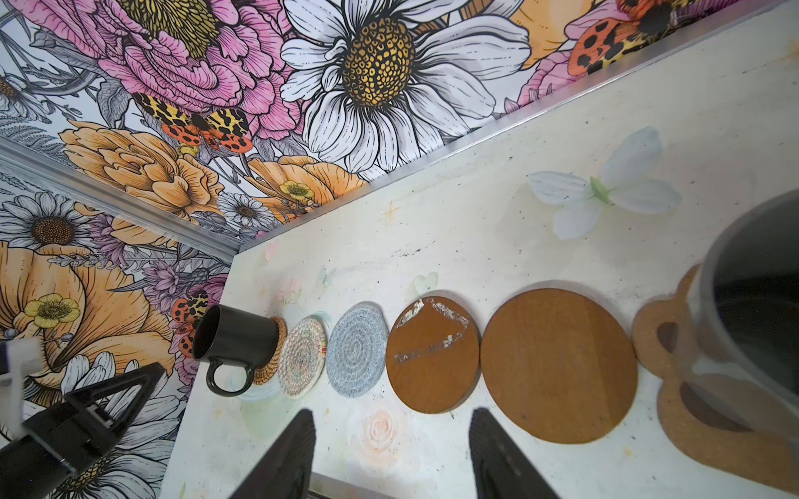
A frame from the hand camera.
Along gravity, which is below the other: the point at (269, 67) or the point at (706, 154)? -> the point at (706, 154)
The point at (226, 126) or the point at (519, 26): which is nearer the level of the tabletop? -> the point at (519, 26)
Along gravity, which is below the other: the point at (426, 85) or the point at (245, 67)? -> the point at (426, 85)
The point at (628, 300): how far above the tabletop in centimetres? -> 0.0 centimetres
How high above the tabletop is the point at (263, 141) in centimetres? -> 14.4 centimetres
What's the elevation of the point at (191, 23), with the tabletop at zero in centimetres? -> 27.7 centimetres
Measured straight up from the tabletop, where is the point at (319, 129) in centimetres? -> 10.9 centimetres
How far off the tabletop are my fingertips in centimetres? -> 18.6 centimetres
